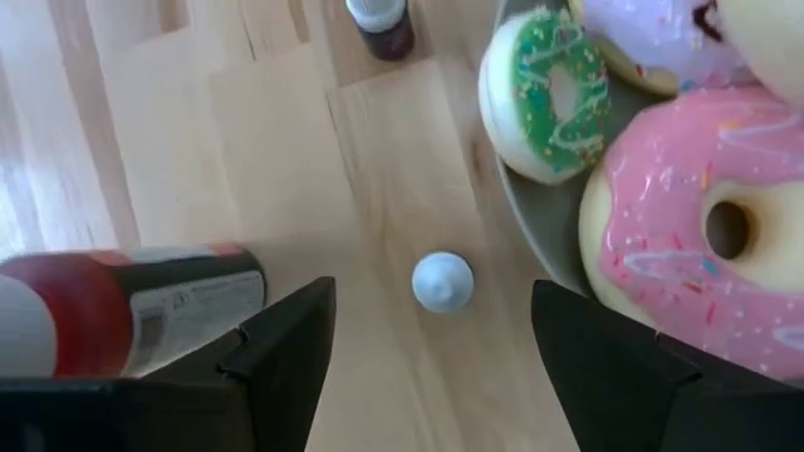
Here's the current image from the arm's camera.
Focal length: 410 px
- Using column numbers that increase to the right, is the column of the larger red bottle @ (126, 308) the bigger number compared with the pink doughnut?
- No.
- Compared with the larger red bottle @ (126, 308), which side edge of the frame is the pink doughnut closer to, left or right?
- Right.
